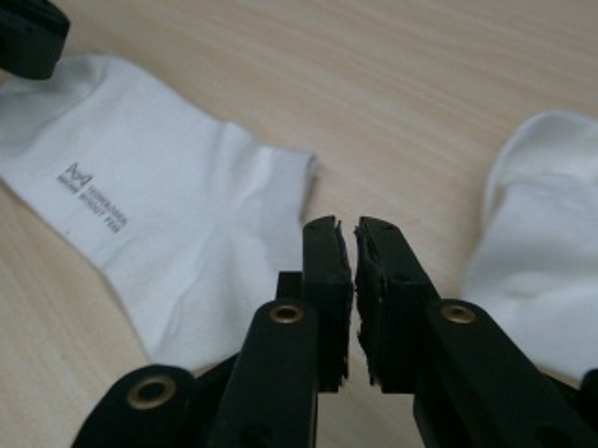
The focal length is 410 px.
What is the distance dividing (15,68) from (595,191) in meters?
0.230

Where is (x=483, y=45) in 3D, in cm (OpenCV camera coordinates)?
(9.3, -9.0, 20.0)

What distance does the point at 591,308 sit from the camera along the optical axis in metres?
0.114

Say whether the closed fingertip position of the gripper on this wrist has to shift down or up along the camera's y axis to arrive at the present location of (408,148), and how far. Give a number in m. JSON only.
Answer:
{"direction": "up", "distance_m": 0.039}

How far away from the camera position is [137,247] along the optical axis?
0.161 meters

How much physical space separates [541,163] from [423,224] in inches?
1.76

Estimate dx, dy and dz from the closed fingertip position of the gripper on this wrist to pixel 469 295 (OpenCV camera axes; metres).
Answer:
(0.040, 0.015, 0.010)

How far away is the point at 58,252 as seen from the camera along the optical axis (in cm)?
16.4

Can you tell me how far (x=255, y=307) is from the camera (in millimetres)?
141

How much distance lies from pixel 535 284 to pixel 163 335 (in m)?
0.121

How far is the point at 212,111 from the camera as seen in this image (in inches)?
7.74

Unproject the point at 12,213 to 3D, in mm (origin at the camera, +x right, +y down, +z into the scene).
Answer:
(-123, -4, 177)

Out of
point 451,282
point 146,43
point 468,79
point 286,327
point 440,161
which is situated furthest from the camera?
point 146,43

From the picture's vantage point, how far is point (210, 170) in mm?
172

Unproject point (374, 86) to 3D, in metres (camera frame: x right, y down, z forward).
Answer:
(0.036, -0.066, 0.193)

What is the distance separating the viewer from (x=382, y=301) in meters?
0.072

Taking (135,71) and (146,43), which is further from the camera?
(146,43)

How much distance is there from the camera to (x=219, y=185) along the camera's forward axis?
0.549ft

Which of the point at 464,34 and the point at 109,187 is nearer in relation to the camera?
the point at 109,187

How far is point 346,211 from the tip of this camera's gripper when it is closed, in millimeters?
49

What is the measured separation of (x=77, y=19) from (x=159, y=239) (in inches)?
6.99

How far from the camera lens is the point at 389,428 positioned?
119 millimetres

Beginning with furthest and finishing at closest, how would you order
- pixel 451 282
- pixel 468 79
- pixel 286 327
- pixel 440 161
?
1. pixel 468 79
2. pixel 440 161
3. pixel 451 282
4. pixel 286 327

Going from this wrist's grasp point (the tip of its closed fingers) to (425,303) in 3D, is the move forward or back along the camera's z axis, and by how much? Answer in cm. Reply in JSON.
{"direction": "back", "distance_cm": 4.1}

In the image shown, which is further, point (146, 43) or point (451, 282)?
point (146, 43)

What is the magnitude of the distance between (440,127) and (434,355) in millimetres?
136

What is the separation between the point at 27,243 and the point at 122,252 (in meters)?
0.043
